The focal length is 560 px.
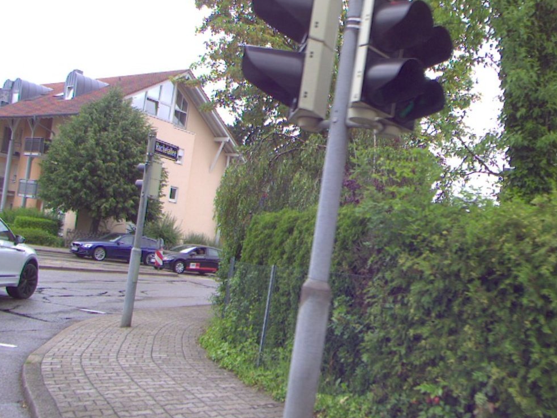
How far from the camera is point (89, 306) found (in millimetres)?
12518

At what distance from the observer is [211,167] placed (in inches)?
1799

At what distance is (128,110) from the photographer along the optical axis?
35.0m

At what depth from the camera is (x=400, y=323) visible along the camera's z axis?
4.31m

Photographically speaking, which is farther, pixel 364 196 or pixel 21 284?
pixel 21 284

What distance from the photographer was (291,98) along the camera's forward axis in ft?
10.2

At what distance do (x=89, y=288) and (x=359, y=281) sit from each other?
1152cm

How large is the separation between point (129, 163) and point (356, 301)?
99.2 feet

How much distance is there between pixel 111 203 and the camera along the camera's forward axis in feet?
106

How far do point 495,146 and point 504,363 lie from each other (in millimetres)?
3173

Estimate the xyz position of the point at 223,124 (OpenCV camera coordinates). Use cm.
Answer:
(-398, -611, 4444)

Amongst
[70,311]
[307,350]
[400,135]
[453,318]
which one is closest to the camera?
[400,135]

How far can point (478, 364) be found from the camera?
3617mm

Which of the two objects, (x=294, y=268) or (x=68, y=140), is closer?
(x=294, y=268)

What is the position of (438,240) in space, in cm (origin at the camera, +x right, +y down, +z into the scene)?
(124, 23, 419)

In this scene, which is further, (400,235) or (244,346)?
(244,346)

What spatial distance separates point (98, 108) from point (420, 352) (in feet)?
108

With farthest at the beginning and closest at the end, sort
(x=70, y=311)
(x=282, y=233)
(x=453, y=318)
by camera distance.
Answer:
(x=70, y=311)
(x=282, y=233)
(x=453, y=318)

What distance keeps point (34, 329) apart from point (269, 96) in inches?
276

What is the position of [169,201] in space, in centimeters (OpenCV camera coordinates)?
(-776, -45, 4229)

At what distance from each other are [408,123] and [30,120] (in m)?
43.8

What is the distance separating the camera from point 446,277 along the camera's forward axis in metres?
3.98

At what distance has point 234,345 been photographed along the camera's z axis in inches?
303
